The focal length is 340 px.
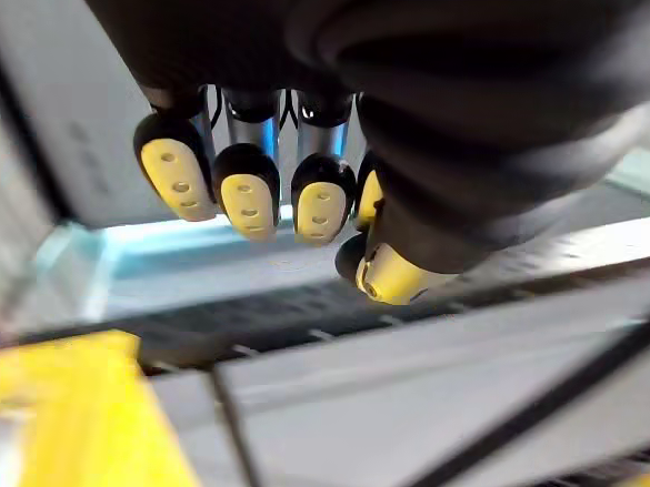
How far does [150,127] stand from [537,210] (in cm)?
9.9

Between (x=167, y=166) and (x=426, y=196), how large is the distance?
78 mm

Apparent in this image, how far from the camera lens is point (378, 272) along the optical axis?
0.101 metres

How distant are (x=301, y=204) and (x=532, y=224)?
70mm

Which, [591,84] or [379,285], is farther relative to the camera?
[379,285]

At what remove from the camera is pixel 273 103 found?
115mm

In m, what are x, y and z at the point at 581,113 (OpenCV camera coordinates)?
(0.033, -0.017, 0.043)

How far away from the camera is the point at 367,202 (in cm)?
10.3

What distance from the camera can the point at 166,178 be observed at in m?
0.107

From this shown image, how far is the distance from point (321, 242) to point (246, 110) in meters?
0.055

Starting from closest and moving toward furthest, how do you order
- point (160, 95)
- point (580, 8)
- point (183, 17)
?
point (580, 8), point (183, 17), point (160, 95)

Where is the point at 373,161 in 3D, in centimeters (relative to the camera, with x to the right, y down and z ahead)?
(1.1, -1.9, 7.8)

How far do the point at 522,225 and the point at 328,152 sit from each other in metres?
0.069

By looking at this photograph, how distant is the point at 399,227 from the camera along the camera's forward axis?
7.9 centimetres

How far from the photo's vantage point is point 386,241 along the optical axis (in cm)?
9.0

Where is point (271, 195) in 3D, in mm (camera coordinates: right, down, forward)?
(-18, -15, 111)

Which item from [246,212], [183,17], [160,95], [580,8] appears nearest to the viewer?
[580,8]

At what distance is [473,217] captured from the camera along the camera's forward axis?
0.062m

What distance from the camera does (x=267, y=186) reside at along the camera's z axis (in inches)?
4.22

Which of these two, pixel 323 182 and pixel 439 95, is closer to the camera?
pixel 439 95

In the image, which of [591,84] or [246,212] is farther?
[246,212]

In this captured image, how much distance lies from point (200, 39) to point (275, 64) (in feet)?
0.048

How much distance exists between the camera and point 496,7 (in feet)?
0.130
